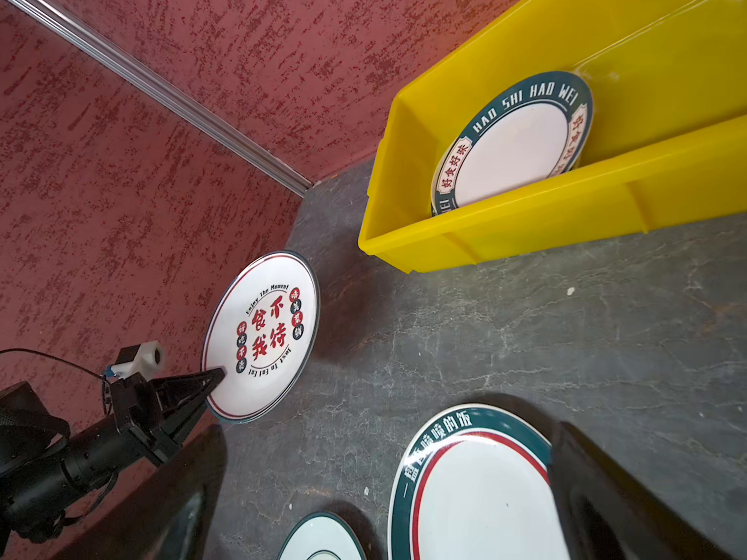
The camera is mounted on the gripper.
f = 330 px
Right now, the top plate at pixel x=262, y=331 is 36.1 centimeters from the gripper tips.
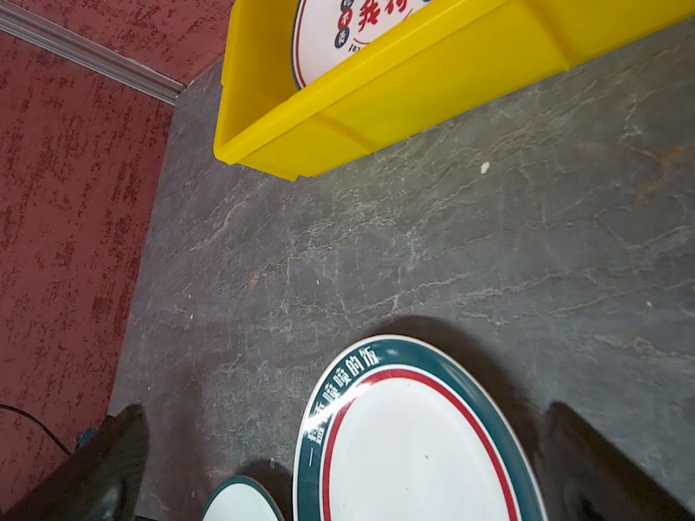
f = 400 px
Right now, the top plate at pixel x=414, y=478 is 18.4 centimeters from the gripper tips.
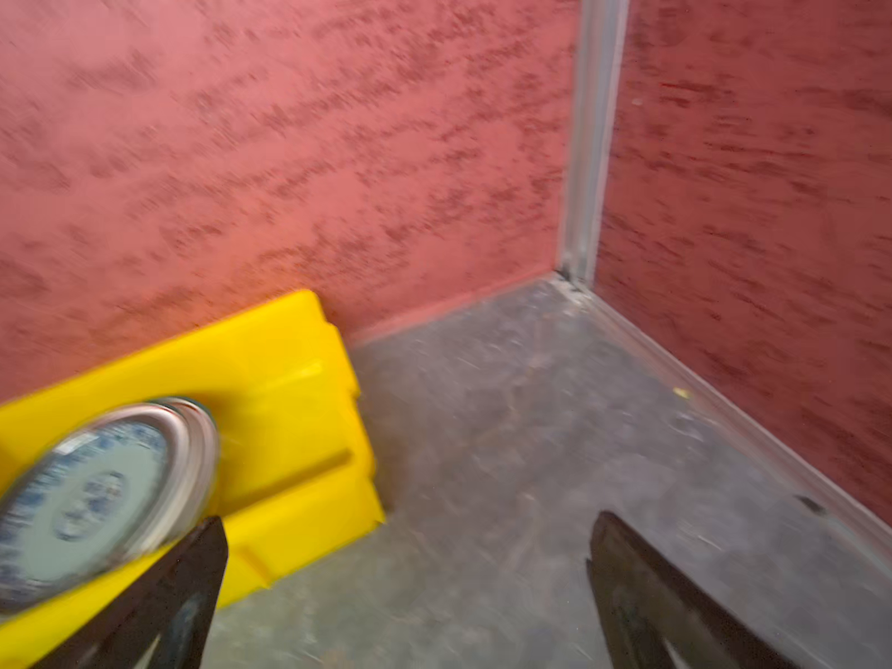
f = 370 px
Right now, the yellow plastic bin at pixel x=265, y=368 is 39.3 centimeters from the gripper tips.
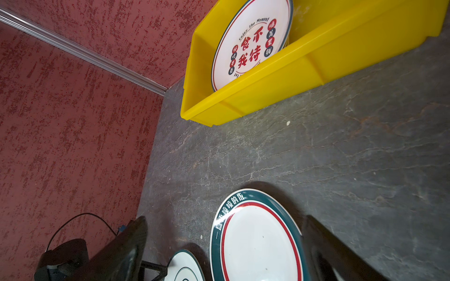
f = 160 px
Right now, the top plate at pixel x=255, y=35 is 32.6 centimeters from the gripper tips.
